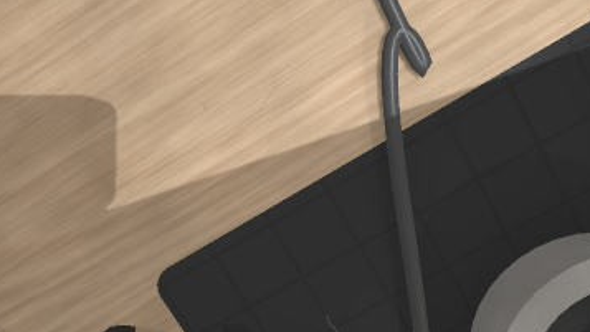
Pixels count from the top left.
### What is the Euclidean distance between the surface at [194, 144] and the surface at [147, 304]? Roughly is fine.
79 mm

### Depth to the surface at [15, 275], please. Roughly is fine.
205 mm

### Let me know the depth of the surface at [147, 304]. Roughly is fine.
215 mm

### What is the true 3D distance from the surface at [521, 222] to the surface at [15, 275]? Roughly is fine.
233 mm

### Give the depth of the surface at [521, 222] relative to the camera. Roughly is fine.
231 mm

